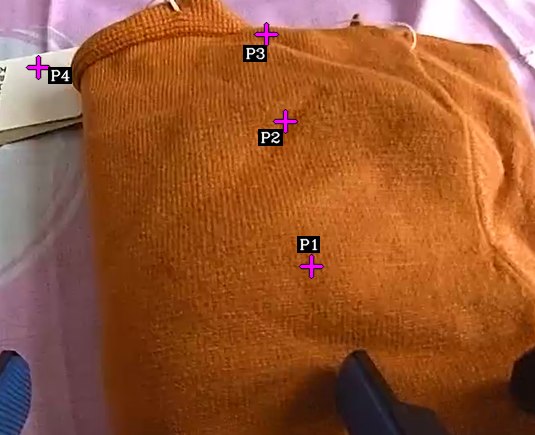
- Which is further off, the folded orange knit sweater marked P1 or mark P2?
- mark P2
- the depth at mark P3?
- 175 millimeters
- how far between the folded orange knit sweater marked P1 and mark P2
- 47 millimeters
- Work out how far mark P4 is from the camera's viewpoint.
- 211 millimeters
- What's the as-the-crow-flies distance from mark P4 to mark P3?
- 112 millimeters
